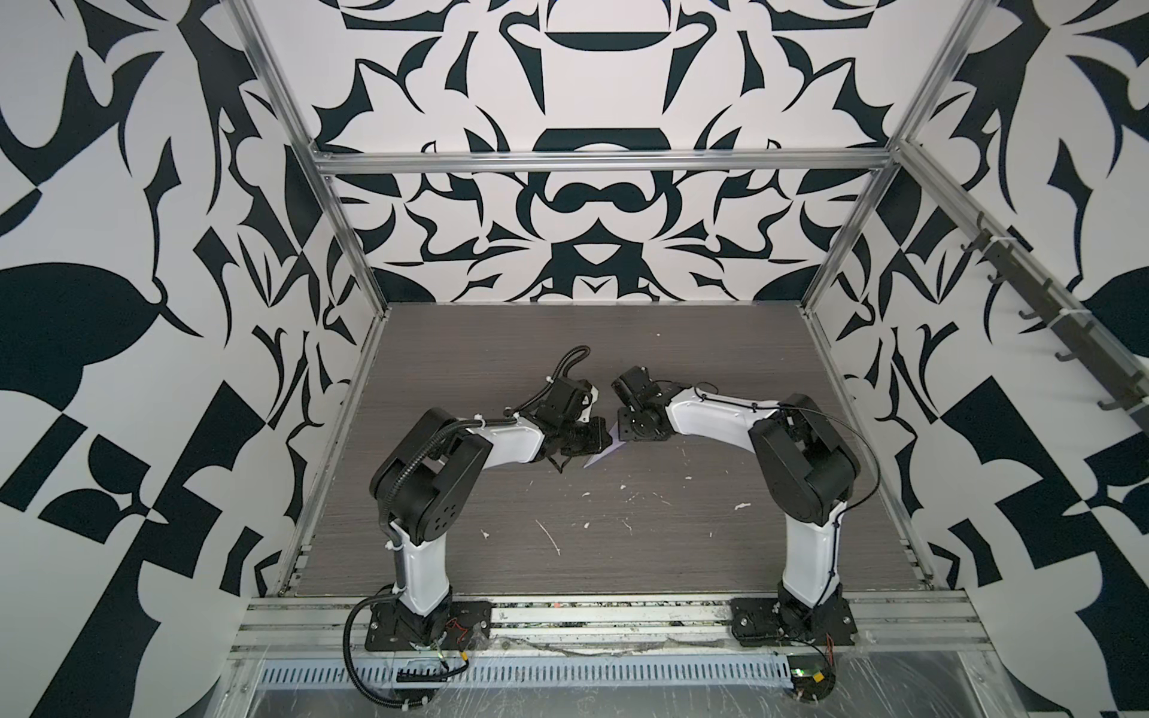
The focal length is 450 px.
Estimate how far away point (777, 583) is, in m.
0.675
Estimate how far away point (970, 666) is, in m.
0.721
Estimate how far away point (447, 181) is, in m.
1.011
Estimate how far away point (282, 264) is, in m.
0.881
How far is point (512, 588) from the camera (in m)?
0.794
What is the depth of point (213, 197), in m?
0.709
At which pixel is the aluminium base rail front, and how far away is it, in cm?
(943, 626), 77.4 cm
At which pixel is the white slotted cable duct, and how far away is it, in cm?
(282, 675), 71.0 cm
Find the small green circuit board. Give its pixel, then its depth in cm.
(814, 677), 71.6 cm
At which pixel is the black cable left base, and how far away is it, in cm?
(392, 588), 58.9 cm
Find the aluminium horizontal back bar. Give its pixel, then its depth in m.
(326, 161), 0.940 m
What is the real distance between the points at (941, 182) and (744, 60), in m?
0.416
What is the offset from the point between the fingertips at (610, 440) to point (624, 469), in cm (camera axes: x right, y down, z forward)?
2.9, 5.7, -1.6
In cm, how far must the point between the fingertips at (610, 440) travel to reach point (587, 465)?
6.9
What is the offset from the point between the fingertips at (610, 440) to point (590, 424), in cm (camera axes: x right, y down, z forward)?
-4.4, -4.8, -8.4
